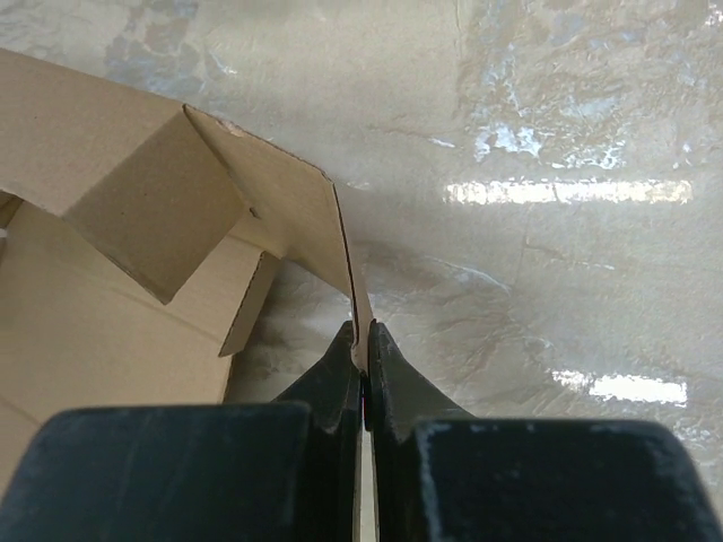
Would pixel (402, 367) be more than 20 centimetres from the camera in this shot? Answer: no
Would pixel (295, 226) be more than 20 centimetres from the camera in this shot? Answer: no
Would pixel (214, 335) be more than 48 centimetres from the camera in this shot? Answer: no
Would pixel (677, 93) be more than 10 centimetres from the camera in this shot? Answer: yes
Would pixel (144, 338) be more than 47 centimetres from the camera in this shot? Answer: no
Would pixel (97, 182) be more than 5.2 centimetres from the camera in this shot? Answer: yes
